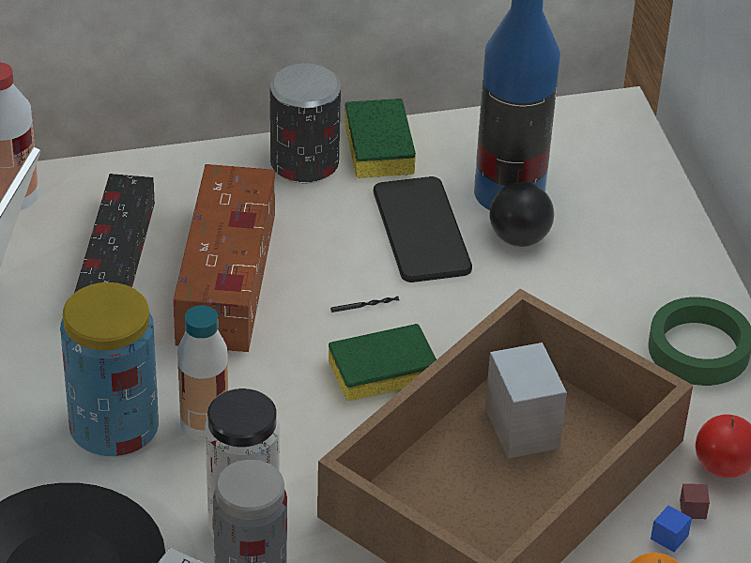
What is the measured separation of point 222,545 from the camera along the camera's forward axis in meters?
1.864

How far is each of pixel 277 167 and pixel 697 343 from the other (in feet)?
1.606

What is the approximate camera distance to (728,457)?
203.2cm

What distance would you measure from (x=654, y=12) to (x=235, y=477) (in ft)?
7.876

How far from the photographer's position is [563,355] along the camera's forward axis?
213.4 centimetres

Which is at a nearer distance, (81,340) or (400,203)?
(81,340)

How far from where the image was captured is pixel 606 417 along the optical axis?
6.949 ft

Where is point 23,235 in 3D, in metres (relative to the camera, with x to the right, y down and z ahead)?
(-0.363, -0.048, 2.289)

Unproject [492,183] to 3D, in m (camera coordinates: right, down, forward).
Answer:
(0.122, -0.102, 2.314)

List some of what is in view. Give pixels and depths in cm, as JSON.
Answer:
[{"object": "can", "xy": [305, 123], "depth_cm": 230.3}, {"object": "cube", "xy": [695, 500], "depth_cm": 201.6}]

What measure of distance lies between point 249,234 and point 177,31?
0.306 m

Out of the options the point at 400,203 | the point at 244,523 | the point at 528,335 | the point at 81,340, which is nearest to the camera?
the point at 244,523

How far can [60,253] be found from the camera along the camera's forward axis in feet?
7.447

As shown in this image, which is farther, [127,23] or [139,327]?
[127,23]

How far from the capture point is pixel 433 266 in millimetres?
2260

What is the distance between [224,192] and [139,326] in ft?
1.020

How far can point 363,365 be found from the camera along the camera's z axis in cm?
212.8

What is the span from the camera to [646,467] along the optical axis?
2.053 meters
